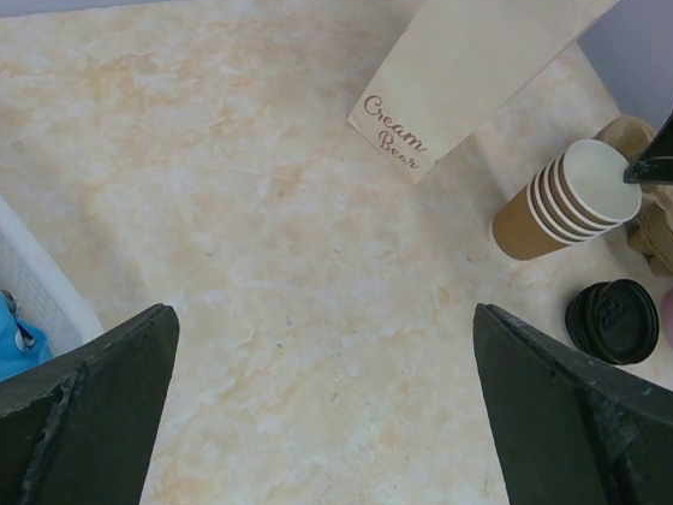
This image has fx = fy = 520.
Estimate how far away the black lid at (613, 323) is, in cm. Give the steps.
Real size: about 9.8 cm
Edges: (570, 331), (656, 316)
Apparent size = sqrt((656 - 570)^2 + (331 - 316)^2) = 87 px
Distance = focal length * real size / apparent size = 520 * 9.8 / 87 = 58.6 cm
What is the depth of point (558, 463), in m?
0.10
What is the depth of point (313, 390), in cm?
48.1
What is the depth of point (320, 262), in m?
0.53
